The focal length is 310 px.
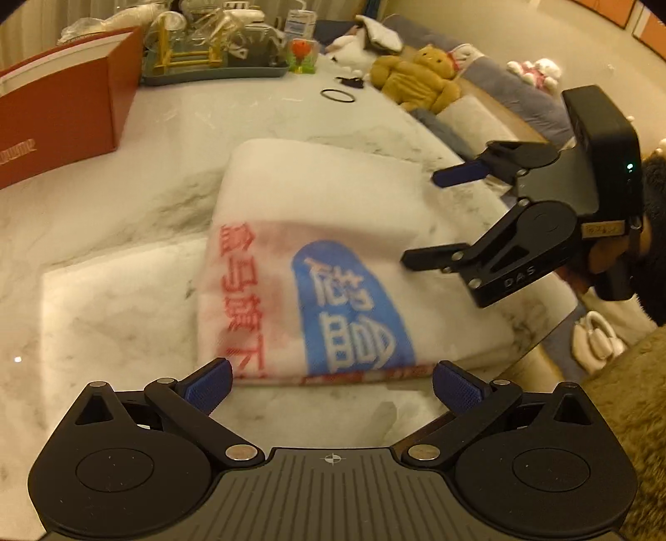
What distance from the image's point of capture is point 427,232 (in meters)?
0.258

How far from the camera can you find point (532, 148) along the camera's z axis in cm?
20.6

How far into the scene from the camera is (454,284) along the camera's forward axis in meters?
0.235

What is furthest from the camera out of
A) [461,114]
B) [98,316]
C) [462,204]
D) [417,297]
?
[461,114]

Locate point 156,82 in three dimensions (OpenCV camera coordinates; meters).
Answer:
(-0.266, -0.308, 0.335)

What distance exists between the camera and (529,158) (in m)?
0.202

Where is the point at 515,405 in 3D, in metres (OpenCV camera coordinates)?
(0.056, 0.036, 0.078)

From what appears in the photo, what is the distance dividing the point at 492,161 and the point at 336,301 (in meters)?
0.185

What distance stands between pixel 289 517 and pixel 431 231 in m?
0.258

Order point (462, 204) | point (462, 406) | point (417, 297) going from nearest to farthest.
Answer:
point (462, 406) < point (417, 297) < point (462, 204)

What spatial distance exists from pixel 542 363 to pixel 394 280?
2.404 feet

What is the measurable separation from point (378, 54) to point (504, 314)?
1.815 metres

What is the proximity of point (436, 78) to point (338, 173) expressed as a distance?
1.462m

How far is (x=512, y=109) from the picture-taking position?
1037 mm

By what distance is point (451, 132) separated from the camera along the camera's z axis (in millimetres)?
1072

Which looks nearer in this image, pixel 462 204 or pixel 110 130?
pixel 110 130

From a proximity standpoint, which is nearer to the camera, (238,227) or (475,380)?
(475,380)

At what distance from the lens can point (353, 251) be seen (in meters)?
0.216

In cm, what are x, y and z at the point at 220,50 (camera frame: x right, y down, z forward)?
(-18.8, -39.8, 38.5)

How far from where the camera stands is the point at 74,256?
16.6 cm

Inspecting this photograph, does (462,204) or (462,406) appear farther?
(462,204)

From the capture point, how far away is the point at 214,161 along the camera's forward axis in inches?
10.12

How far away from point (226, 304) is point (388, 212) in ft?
0.473
